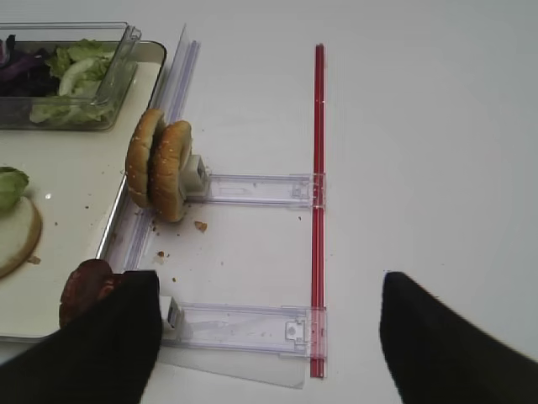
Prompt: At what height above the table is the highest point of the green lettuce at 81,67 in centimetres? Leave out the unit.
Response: 4

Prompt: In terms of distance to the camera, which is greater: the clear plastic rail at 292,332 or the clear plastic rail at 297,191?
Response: clear plastic rail at 297,191

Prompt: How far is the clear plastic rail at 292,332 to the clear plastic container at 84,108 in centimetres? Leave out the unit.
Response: 31

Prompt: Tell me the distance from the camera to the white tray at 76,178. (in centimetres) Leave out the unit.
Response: 42

